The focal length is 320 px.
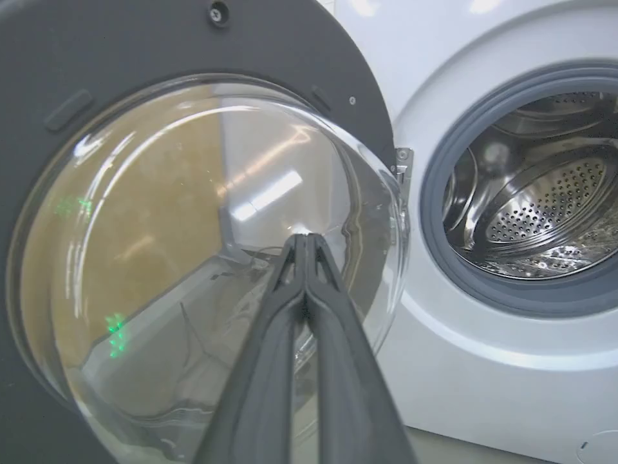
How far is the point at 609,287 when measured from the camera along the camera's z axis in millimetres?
412

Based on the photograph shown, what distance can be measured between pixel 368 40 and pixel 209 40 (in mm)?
253

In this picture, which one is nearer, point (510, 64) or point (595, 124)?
point (510, 64)

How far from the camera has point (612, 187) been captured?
0.61 m

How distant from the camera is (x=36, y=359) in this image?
0.641 ft

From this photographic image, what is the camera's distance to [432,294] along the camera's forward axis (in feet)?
1.63

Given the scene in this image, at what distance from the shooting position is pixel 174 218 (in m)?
0.19

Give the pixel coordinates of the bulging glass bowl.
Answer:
(173, 245)

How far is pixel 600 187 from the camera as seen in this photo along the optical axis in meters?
0.62

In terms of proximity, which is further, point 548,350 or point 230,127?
point 548,350

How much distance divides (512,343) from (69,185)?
22.96 inches

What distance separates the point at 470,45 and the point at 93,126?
1.277 ft

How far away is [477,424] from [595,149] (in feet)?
1.96

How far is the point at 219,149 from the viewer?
199 millimetres

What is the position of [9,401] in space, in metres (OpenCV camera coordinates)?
(-0.195, 0.111, 0.197)

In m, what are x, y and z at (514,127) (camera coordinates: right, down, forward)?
(0.455, -0.231, 0.676)

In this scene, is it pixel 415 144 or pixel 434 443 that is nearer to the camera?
pixel 415 144

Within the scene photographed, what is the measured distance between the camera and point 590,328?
0.44m
